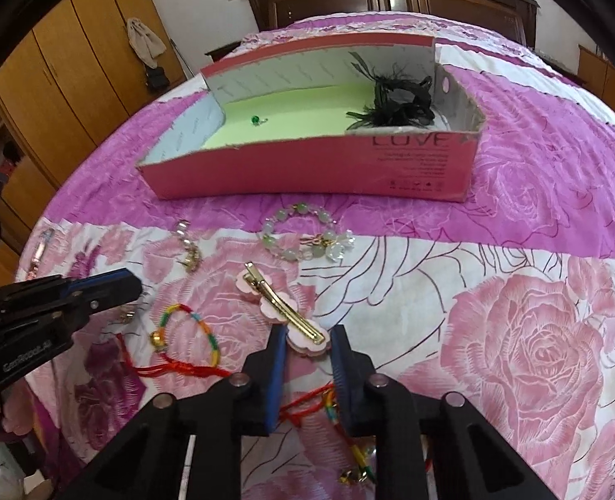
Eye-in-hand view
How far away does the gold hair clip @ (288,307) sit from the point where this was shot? 4.9 in
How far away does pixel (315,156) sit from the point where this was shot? 5.7 in
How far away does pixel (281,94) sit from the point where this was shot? 10.4 in
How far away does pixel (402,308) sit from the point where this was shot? 4.6 in
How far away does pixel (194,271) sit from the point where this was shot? 6.3 in
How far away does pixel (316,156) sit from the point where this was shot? 5.6 in
